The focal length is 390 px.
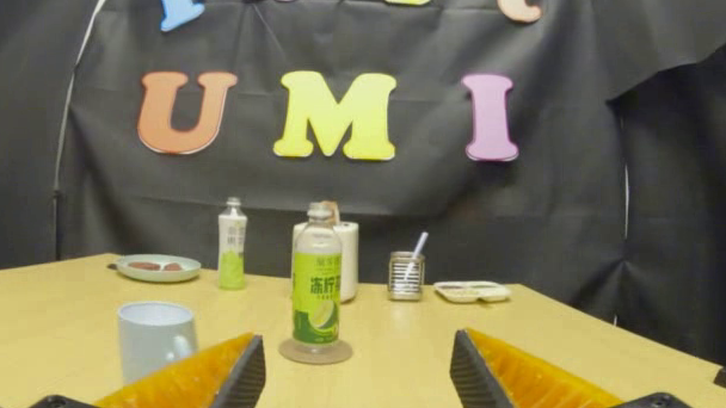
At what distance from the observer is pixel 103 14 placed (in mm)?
1014

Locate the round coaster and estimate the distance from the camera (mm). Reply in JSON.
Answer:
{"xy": [315, 352], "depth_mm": 457}

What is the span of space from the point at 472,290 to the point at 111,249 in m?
1.036

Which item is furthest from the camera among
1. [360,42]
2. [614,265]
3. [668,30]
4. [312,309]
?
[360,42]

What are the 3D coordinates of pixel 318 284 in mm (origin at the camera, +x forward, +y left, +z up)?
(461, 55, -114)

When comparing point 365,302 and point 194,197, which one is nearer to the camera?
point 365,302

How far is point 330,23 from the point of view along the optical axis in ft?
3.492

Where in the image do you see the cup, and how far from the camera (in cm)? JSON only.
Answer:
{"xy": [154, 337], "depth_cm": 26.7}

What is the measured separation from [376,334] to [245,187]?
0.644 metres

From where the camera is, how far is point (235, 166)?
103.0 centimetres

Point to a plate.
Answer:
(158, 267)

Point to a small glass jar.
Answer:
(406,274)

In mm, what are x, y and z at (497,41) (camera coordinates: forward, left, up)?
(1042, -420, 576)

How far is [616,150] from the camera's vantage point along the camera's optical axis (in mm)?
926

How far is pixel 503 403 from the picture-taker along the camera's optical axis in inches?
3.65

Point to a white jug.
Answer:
(349, 258)

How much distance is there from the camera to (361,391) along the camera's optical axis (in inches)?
13.78

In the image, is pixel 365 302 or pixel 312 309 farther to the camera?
pixel 365 302

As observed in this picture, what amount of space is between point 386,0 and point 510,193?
31.17 inches

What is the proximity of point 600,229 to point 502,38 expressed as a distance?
72.4cm

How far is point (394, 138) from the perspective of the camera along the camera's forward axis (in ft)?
3.423

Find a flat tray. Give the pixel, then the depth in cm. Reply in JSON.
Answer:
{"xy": [473, 292], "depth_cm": 79.0}

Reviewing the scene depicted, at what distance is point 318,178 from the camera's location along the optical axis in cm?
103.6
